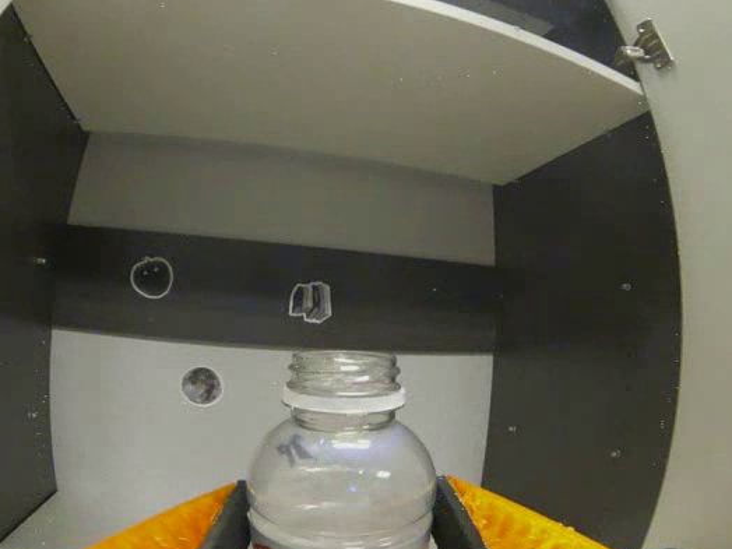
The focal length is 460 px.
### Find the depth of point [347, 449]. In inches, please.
Roughly 4.4 in from the viewpoint.

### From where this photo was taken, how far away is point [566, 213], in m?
I'd say 0.387 m.

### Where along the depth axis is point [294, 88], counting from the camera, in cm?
It's about 32.1 cm away.

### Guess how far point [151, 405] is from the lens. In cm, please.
Somewhere near 36.1 cm.

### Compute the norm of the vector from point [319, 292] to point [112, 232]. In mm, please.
The distance is about 211 mm.

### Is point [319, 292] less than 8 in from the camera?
no

